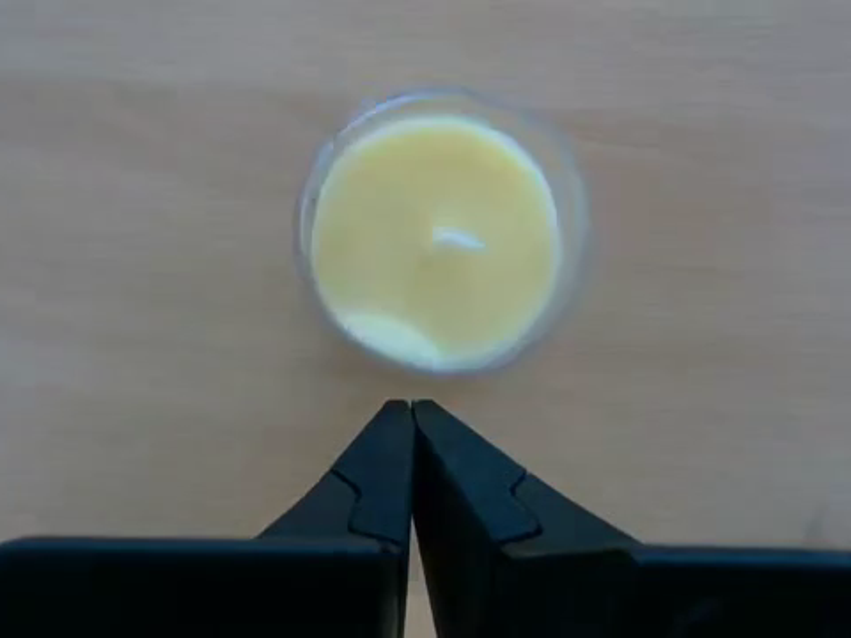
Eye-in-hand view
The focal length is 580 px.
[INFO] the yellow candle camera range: 4.2 in
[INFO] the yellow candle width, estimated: 1.8 in
